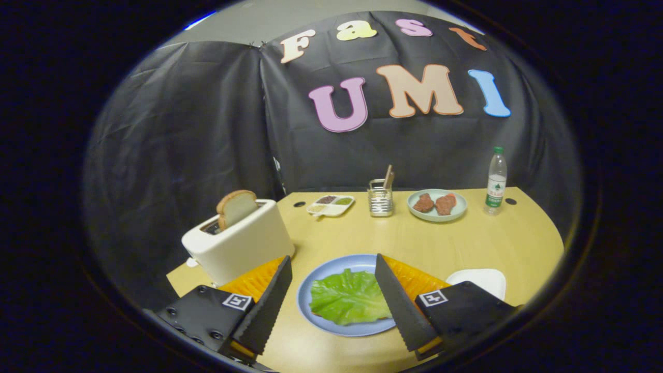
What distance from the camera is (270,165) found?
0.98 m

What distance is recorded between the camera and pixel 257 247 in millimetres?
298

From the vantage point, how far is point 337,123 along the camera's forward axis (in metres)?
0.85

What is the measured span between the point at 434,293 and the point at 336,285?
259mm

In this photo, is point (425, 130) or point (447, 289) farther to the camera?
point (425, 130)

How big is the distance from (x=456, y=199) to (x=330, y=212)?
1.570 ft

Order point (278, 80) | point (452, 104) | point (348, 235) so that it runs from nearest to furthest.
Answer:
1. point (348, 235)
2. point (452, 104)
3. point (278, 80)

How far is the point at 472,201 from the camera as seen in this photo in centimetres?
49.9

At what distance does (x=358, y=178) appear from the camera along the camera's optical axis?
93.3cm

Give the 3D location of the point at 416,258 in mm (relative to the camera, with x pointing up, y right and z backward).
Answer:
(-174, 185, -333)

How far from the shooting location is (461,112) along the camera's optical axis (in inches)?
21.95

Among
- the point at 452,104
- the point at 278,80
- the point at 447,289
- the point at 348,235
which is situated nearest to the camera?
the point at 447,289

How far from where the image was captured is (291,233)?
1.771ft

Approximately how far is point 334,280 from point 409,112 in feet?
2.73

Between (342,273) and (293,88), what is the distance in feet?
3.62

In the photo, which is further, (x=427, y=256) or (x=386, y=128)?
(x=386, y=128)

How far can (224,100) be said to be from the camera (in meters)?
0.65

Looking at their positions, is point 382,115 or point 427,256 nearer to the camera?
point 427,256

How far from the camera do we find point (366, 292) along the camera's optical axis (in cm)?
25.2

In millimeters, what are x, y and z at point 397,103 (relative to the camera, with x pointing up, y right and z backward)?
(501, 299, -681)

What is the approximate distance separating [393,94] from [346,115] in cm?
28.4

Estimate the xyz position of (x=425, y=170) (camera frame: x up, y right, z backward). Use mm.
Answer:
(128, 450, -766)

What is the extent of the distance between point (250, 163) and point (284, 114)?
411 mm
